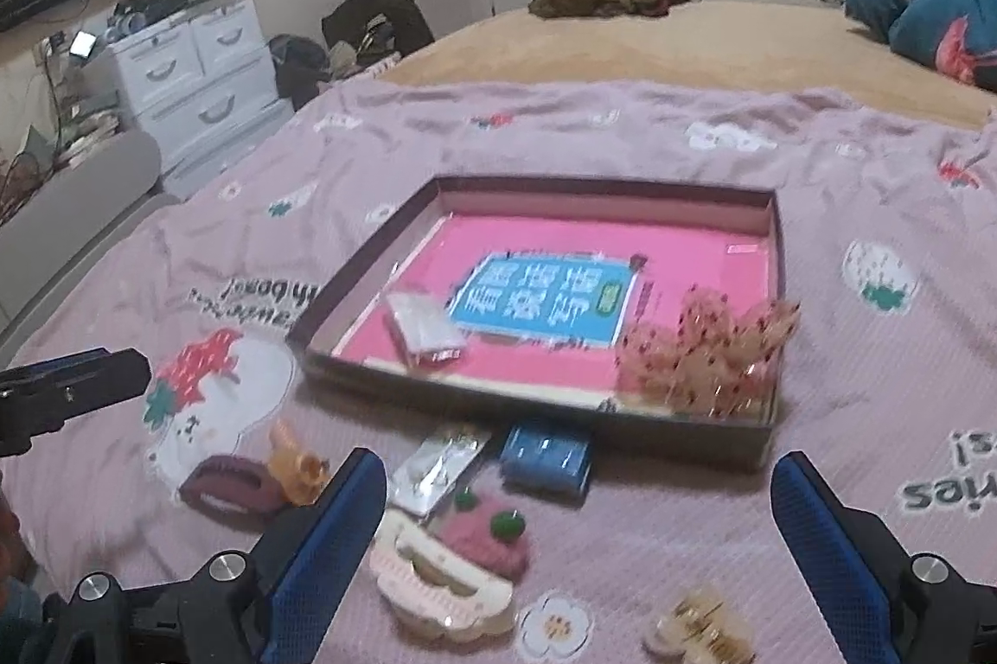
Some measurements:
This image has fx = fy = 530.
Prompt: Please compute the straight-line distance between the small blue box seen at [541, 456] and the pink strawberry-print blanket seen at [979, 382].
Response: 10.6 inches.

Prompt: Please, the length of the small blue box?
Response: 1.8 inches.

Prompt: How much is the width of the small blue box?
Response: 1.2 inches.

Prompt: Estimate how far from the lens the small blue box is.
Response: 10.1 inches.

